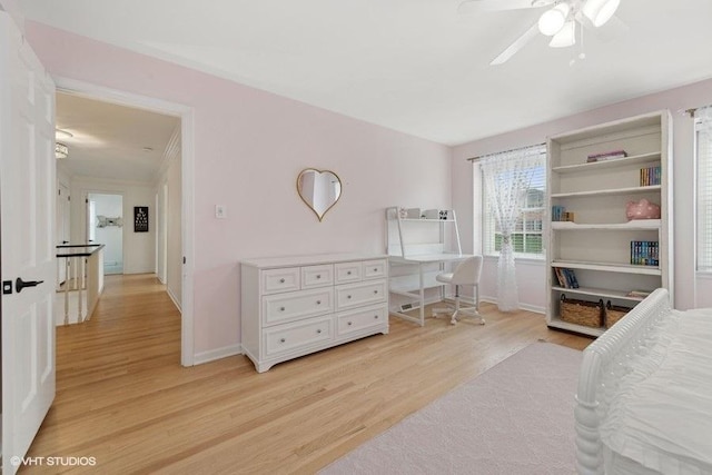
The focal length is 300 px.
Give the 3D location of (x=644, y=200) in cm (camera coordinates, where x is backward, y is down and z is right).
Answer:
(-288, -35, 274)

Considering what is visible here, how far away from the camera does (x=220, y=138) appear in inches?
105

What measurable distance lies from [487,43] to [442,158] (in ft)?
8.67

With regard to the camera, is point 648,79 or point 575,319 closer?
point 648,79

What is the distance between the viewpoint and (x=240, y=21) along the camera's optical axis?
6.56ft

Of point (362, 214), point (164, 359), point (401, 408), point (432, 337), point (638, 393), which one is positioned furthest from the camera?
point (362, 214)

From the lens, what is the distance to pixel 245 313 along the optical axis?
2.68 meters

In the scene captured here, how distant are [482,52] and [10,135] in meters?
2.82

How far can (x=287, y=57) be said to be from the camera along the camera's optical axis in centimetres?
240

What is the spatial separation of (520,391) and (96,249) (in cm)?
550

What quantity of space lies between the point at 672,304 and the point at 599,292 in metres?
0.55

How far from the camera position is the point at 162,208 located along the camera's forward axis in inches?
236

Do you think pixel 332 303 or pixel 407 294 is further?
pixel 407 294

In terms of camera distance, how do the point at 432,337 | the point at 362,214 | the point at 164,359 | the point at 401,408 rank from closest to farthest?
the point at 401,408, the point at 164,359, the point at 432,337, the point at 362,214

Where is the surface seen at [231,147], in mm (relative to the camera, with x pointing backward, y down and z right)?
(-2717, -807, -1111)

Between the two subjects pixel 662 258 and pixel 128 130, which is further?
pixel 128 130

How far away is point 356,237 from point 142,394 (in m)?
2.44

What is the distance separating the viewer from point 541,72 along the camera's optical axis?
263 centimetres

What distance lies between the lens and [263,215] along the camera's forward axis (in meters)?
2.92

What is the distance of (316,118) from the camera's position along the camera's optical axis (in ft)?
10.8

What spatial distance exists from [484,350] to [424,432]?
138 centimetres

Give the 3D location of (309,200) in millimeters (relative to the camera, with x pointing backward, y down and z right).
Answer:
(-3234, -391, -492)

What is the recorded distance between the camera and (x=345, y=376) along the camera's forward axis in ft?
7.57
